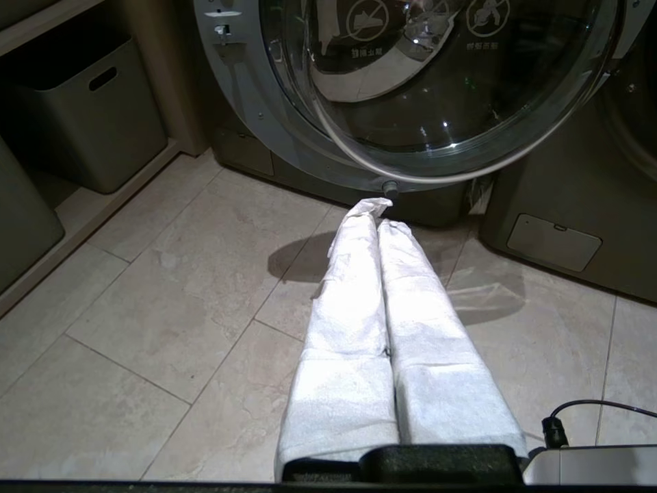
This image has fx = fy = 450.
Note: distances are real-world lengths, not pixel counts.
(1) Distance of the point at column 528, row 305 relative to the point at column 27, row 255?
Solution: approximately 108.4 centimeters
(2) which one closer to camera, the point at column 512, row 396 or the point at column 27, row 255?
Solution: the point at column 512, row 396
(3) For my depth test, please say which of the point at column 505, row 335 and the point at column 136, row 97 is the farther object.
Solution: the point at column 136, row 97
(4) What's the distance from my viewpoint to the point at column 159, row 233?
Solution: approximately 109.9 centimeters
(5) Please determine whether the point at column 640, row 434 is closer to the camera than the point at column 528, row 305.
Solution: yes
(6) What's the spatial distance between the point at column 159, row 233 and the point at column 505, row 335?
Solution: approximately 83.2 centimeters
